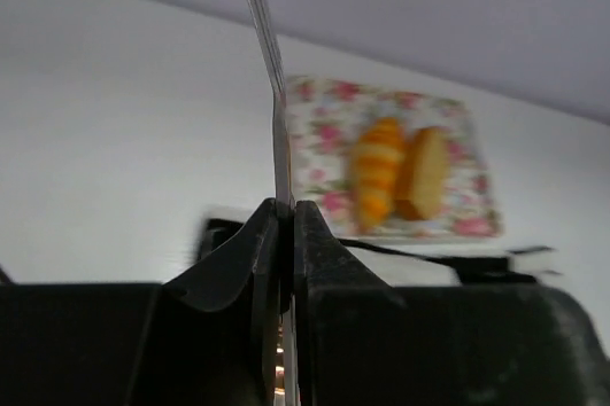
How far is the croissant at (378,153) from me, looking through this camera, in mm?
Approx. 534mm
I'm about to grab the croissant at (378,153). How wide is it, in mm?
Approx. 54mm
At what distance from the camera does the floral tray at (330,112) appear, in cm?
Approx. 58.8cm
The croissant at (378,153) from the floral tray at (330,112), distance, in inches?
Approx. 3.7in
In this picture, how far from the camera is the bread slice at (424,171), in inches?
Approx. 20.9in
